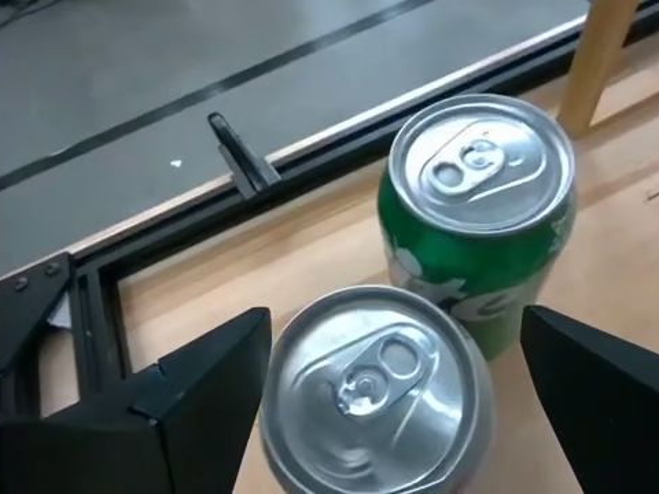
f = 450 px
Operator: what depth is the green can at (483, 206) at
No need to be exact.
Robot: The depth is 121 mm.
Operator: From where this photo was taken, how far away is the silver-topped can at (371, 391)? No need to be exact.
Robot: Its depth is about 108 mm.
Operator: Which one is deeper in the image, the spot at (22, 129) or the spot at (168, 291)?
Robot: The spot at (22, 129), it's more distant.
Operator: How far would I have to move to get from the silver-topped can at (371, 391) to the spot at (633, 430) in a straight line? No need to be exact.
Robot: The distance is about 57 mm.
